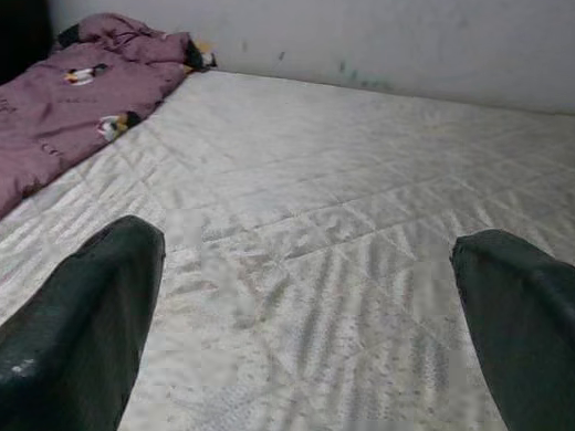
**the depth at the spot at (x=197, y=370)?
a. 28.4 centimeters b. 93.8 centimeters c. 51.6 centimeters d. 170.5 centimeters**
c

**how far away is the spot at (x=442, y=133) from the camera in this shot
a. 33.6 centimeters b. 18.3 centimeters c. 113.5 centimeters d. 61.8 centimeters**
c

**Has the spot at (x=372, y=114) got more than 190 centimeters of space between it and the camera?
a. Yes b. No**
b

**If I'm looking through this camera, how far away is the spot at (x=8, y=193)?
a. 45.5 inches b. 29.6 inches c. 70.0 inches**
b

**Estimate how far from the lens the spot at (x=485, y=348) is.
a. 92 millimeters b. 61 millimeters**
a

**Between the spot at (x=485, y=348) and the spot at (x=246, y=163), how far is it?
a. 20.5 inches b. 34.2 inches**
b

